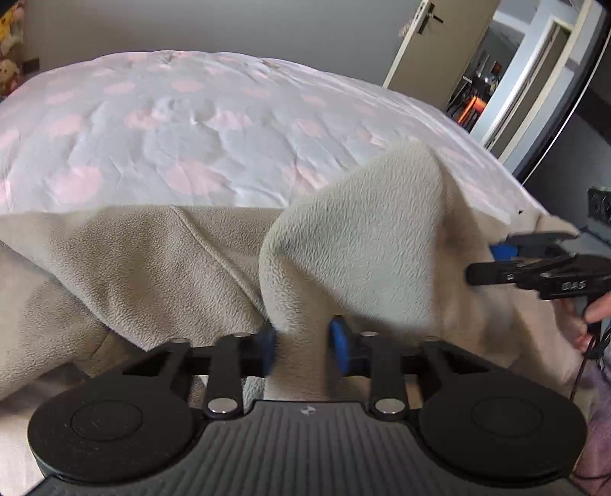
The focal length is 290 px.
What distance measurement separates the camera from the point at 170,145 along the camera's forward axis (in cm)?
32.7

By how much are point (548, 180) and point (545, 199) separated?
136 mm

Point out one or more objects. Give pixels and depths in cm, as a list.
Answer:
- pale quilt (199, 126): 37.7 cm

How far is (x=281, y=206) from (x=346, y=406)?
275 millimetres

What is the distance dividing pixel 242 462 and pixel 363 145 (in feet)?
1.76

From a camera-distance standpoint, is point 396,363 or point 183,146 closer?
point 396,363

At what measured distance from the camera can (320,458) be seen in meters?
0.04

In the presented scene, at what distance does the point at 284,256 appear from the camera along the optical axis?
137 millimetres

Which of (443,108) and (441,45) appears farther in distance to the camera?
(443,108)

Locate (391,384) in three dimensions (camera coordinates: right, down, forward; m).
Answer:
(0.022, 0.035, 0.068)

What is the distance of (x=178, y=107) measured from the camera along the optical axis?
401mm

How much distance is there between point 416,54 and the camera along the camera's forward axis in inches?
56.93

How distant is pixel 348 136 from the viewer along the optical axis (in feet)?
1.69

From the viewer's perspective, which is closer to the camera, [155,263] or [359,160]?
[155,263]

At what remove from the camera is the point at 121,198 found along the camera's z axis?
0.25 m

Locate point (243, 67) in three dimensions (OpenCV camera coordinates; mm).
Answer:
(-178, -510, 642)

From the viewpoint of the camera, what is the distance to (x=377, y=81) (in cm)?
164.4

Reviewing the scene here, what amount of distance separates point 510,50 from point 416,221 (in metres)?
4.73
